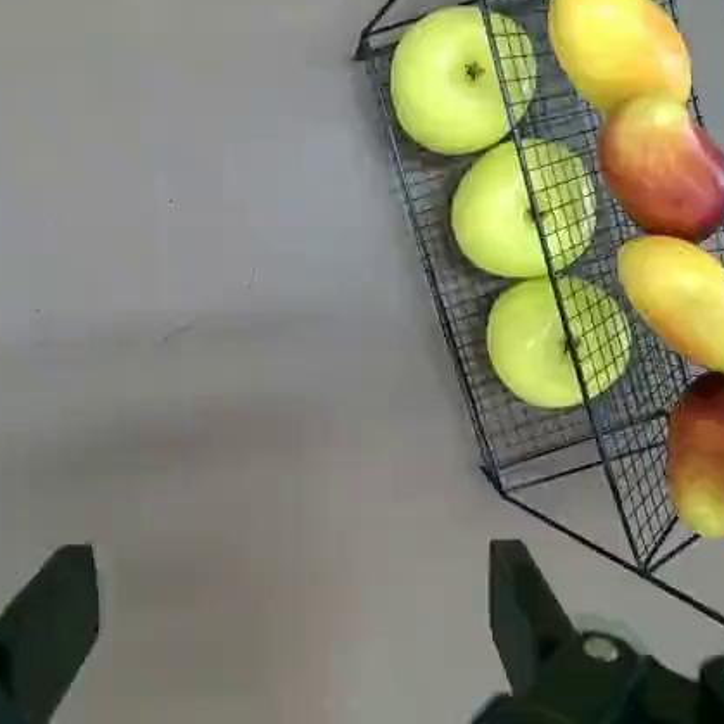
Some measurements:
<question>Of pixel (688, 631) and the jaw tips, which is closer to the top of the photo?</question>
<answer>the jaw tips</answer>
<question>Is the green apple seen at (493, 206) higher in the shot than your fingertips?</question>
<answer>yes</answer>
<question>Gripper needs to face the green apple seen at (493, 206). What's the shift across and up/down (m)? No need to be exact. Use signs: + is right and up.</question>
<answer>(+0.13, +0.09)</answer>
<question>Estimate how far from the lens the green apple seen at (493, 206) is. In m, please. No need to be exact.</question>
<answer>0.50</answer>
